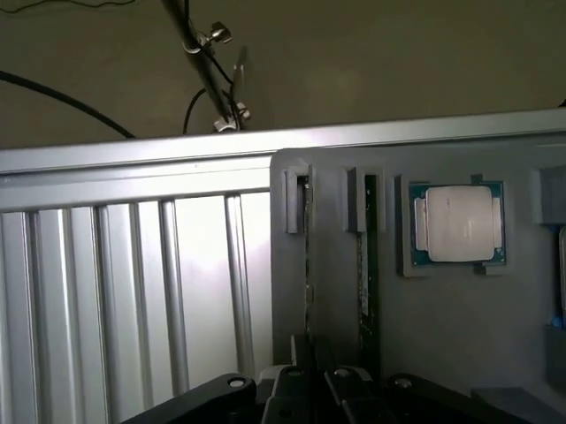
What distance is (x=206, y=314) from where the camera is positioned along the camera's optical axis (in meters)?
0.210

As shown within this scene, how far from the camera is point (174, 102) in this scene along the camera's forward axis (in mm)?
1059

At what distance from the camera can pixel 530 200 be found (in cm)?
20.7

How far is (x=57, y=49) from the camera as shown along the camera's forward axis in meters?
1.060

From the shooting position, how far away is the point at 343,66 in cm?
108.4

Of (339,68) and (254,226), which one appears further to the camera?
(339,68)

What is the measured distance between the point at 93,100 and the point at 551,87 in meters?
1.442

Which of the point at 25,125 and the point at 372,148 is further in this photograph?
the point at 25,125

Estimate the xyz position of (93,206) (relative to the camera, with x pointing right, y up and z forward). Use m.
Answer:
(-0.115, 0.006, 0.210)

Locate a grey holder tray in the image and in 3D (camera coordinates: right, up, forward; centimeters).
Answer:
(442, 353), at (9.4, -8.1, 20.3)

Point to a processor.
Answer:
(460,225)

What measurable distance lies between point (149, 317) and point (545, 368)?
23.8 cm

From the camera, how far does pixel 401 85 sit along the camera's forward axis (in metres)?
1.088

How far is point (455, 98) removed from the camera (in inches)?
42.98

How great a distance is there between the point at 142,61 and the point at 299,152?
3.474 feet

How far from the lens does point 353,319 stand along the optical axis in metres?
0.200

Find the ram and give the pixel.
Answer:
[307,265]

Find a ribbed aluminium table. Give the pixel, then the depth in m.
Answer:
(124, 291), 0.208 m

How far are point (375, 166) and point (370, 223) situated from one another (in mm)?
31

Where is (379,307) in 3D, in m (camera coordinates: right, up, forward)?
(0.057, -0.053, 0.202)

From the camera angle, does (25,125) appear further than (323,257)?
Yes
